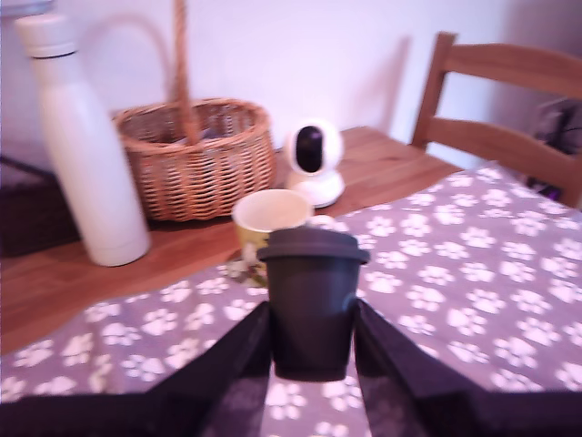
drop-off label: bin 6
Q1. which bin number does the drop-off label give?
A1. bin 6

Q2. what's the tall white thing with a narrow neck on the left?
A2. a white bottle

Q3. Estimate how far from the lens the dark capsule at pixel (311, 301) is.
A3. 11.3 centimeters

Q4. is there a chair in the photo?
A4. yes, there's a wooden chair on the right.

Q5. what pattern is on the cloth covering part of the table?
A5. white paw prints

